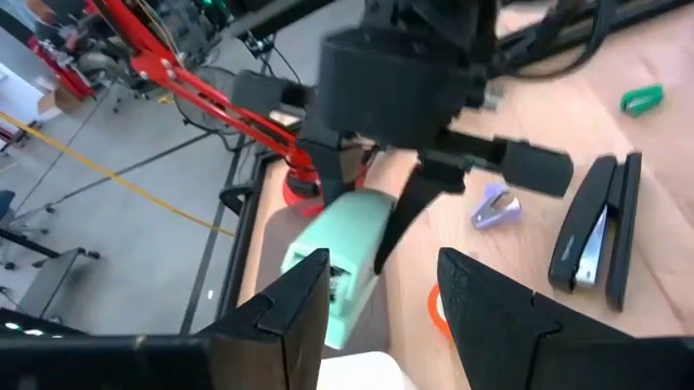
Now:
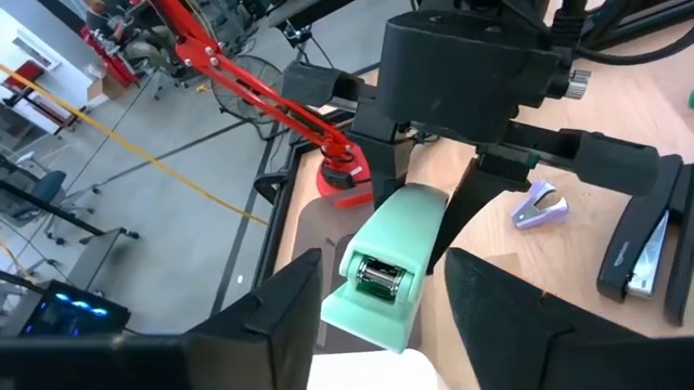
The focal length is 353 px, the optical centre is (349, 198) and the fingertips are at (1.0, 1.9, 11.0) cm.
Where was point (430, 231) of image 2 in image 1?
[372, 232]
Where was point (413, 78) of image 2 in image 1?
[351, 92]
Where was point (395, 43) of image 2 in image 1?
[328, 60]
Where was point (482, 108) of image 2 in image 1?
[414, 120]
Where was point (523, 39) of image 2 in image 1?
[444, 58]
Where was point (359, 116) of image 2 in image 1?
[306, 124]
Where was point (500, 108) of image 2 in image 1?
[431, 119]
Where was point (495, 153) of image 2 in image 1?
[435, 159]
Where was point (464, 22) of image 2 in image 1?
[396, 40]
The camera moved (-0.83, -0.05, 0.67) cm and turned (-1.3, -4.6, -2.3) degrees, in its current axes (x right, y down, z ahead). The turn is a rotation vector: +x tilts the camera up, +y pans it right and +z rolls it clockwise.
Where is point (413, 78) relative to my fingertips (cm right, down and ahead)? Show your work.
In image 1: (351, 92)
Lens distortion: small
Corrected for the turn = (351, 92) rotated by (1.3, 4.6, 2.3) degrees = (384, 83)
Disparity in x = 384 − 413 = -29 px
Pixels from centre = 384 − 349 = 35 px
Depth = (focal length × move right − pixels from centre × move ahead) ÷ disparity = (353 × (-0.83) − 35 × 0.67) ÷ (-29) = (-292.99 − 23.45) ÷ (-29) = -316.44 ÷ (-29) = 10.9 cm
Right of the camera = (x − centre x) × depth ÷ focal length = (413 − 349) × 10.9 ÷ 353 = 2.0 cm
Down from the camera = (y − centre y) × depth ÷ focal length = (78 − 198) × 10.9 ÷ 353 = -3.7 cm
Offset = (right, down, depth) − fingertips = (2.0, -3.7, 10.9) − (1.0, 1.9, 11.0) = (1.0, -5.6, -0.1) cm
If I closed now, would that point be between the fingertips? no
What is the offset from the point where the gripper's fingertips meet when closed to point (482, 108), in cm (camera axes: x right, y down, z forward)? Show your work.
In image 1: (414, 120)
Lens distortion: small
Corrected for the turn = (414, 120) rotated by (1.3, 4.6, 2.3) degrees = (448, 113)
Disparity in x = 448 − 482 = -34 px
Pixels from centre = 448 − 349 = 99 px
Depth = (focal length × move right − pixels from centre × move ahead) ÷ disparity = (353 × (-0.83) − 99 × 0.67) ÷ (-34) = (-292.99 − 66.33) ÷ (-34) = -359.32 ÷ (-34) = 10.6 cm
Right of the camera = (x − centre x) × depth ÷ focal length = (482 − 349) × 10.6 ÷ 353 = 4.0 cm
Down from the camera = (y − centre y) × depth ÷ focal length = (108 − 198) × 10.6 ÷ 353 = -2.7 cm
Offset = (right, down, depth) − fingertips = (4.0, -2.7, 10.6) − (1.0, 1.9, 11.0) = (3.0, -4.6, -0.4) cm
If I closed now, would that point be between the fingertips? no
